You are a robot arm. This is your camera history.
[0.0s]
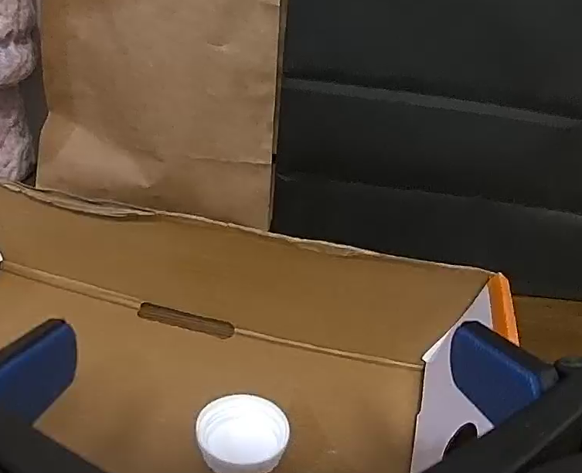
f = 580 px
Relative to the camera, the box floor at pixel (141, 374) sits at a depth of 11 inches.
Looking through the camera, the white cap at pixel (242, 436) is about 9 inches away.
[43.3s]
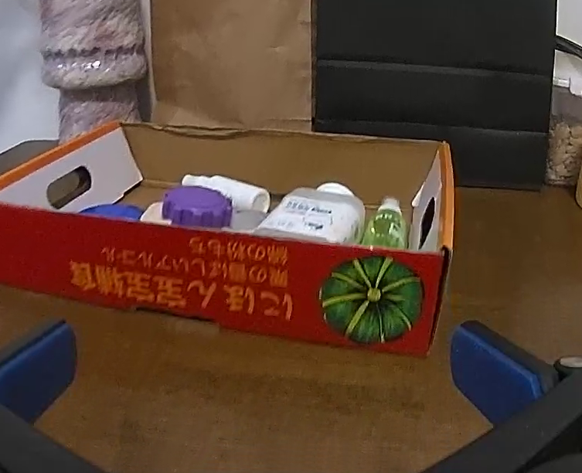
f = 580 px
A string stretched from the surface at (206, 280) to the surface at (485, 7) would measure 16 inches.
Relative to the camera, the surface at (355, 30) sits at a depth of 22 inches.
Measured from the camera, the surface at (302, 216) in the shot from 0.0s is 15 inches away.
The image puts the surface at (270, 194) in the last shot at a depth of 22 inches.
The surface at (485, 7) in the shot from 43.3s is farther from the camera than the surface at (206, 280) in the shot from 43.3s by 7 inches.
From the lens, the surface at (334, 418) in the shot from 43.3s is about 11 inches away.
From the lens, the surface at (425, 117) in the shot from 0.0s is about 13 inches away.
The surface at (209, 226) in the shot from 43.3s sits 16 inches from the camera.
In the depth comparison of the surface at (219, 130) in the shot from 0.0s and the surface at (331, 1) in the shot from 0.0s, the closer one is the surface at (331, 1) in the shot from 0.0s.
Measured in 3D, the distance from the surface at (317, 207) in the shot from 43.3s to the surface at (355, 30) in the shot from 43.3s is 10 inches.
